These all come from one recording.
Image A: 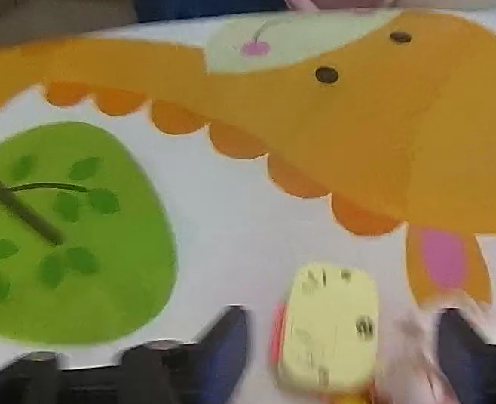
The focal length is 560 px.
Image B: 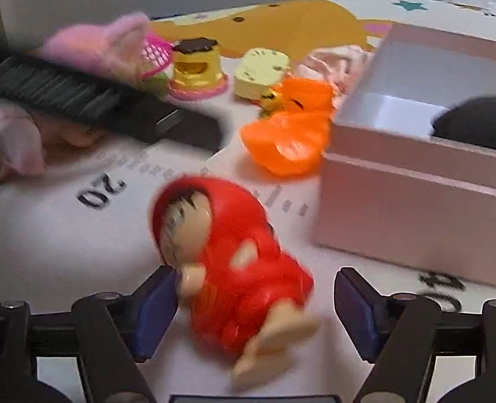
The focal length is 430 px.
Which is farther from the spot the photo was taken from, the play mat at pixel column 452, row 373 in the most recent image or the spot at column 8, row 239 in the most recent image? the spot at column 8, row 239 in the most recent image
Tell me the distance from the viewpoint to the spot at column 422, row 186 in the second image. 16.9 cm
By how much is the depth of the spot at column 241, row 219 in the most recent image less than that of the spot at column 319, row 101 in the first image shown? 18.1 cm
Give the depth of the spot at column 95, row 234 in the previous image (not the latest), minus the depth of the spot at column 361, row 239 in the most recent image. 8.4 cm
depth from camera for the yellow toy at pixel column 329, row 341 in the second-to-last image 21.1 cm
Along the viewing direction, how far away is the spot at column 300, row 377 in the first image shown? 20.6 cm
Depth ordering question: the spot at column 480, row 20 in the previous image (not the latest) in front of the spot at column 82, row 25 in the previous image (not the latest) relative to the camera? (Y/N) Y
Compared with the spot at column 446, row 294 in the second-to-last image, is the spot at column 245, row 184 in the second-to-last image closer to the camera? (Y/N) N
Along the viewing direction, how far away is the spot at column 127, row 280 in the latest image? 19.8 cm
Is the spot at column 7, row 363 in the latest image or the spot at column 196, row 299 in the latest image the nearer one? the spot at column 7, row 363 in the latest image
